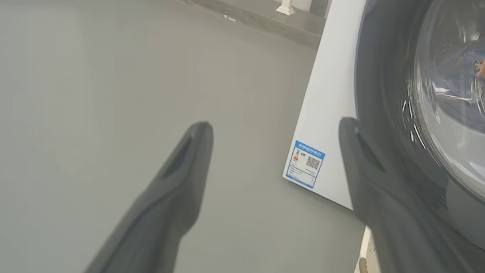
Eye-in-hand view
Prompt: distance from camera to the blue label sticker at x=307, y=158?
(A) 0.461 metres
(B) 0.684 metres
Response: B

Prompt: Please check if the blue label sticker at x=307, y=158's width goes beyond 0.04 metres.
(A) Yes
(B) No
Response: A

